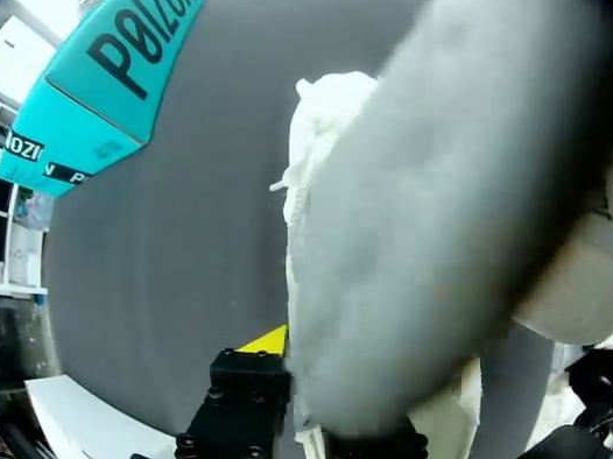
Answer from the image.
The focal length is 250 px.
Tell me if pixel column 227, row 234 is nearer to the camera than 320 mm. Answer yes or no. Yes
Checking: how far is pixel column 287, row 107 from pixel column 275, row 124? Roughly 20 mm.
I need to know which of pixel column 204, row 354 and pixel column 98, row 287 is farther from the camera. Pixel column 98, row 287 is the more distant one.
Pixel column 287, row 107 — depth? That's 199 mm.
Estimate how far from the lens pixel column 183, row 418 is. About 162 mm.
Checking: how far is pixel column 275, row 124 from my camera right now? That's 197 mm.
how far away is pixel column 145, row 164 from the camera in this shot 222 mm, roughly.
